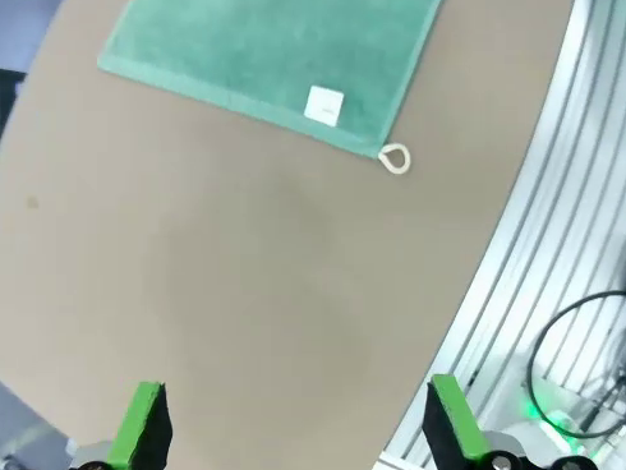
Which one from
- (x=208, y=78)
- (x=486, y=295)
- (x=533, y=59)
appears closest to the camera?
(x=533, y=59)

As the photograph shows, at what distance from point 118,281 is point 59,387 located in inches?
6.63

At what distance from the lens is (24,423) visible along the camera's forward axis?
1506mm

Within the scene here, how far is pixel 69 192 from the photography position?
1.609 feet

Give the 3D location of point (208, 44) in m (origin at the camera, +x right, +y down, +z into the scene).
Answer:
(-0.110, -0.206, 0.462)

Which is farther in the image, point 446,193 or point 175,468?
point 175,468

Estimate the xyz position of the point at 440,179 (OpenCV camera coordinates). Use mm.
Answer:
(118, -52, 421)

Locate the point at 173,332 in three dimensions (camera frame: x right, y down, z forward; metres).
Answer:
(-0.147, 0.102, 0.464)

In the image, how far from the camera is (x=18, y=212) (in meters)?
0.505

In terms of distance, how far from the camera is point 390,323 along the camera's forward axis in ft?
1.400

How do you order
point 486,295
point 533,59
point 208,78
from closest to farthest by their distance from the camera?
point 533,59
point 208,78
point 486,295

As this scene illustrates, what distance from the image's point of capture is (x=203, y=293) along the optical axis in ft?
1.506

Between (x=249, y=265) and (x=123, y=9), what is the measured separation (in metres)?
0.348

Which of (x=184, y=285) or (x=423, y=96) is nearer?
(x=423, y=96)

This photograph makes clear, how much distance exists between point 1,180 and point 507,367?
0.695 metres

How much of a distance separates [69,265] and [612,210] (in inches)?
26.43

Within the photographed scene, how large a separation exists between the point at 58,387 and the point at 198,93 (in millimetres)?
388

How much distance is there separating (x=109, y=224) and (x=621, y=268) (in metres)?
0.626

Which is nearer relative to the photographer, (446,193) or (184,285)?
(446,193)

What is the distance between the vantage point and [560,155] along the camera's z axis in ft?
1.720

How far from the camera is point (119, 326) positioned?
1.561ft

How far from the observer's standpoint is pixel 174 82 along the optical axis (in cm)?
46.8

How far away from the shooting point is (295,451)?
1.439ft
